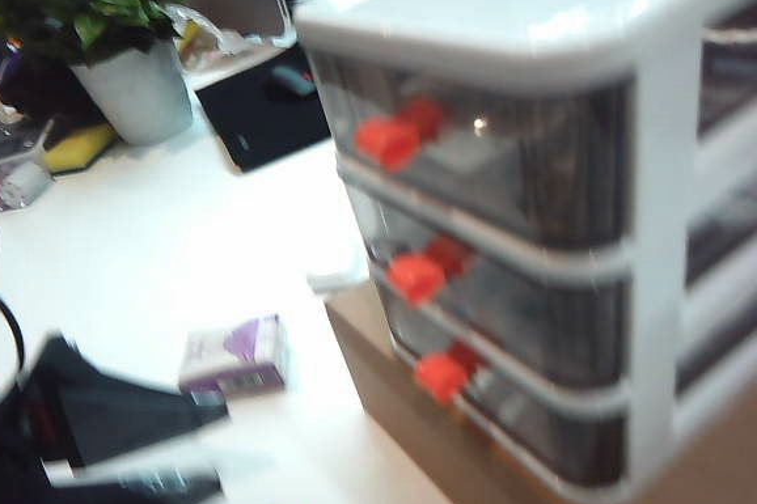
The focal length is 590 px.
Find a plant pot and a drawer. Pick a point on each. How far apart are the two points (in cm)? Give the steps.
Plant pot: pixel (138, 88), depth ≈ 86.3 cm
Drawer: pixel (531, 165), depth ≈ 14.7 cm
Offset in the image plane ≈ 44.5 cm
Depth offset = 86.3 - 14.7 = 71.6 cm
Distance = √(offset in the image plane² + depth offset²) = √(44.5² + 71.6²) = 84.3 cm
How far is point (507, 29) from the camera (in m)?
0.136
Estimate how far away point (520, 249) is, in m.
0.163
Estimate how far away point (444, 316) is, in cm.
22.4
